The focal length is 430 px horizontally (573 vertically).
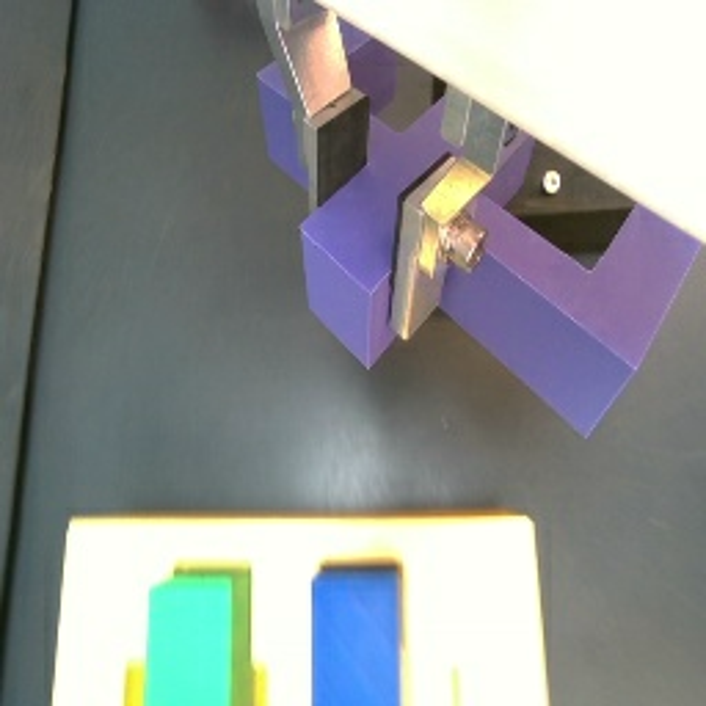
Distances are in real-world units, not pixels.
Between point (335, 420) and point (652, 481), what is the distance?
0.186 metres

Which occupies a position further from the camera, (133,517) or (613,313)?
(133,517)

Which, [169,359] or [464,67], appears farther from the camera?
[169,359]

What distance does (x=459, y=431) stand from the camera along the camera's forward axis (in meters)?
0.262

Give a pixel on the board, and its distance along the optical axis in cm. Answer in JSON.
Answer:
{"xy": [288, 547], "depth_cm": 21.0}

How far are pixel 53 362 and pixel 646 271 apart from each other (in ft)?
1.116

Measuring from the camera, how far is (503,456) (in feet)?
0.843

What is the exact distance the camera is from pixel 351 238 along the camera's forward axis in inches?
5.72

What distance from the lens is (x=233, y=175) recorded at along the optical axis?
30.5cm

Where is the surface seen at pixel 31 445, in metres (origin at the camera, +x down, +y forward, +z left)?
(0.045, 0.289, 0.212)

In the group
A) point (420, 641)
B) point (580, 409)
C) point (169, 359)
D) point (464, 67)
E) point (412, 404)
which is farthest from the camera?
point (169, 359)

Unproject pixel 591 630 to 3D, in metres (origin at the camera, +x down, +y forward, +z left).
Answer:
(0.114, 0.238, -0.137)

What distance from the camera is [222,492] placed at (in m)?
0.271

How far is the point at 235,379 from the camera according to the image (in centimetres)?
28.2

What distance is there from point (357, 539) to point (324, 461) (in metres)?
0.066

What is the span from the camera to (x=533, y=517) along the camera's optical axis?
25.0cm

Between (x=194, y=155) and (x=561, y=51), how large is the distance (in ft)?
0.973

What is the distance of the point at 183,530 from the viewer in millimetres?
216
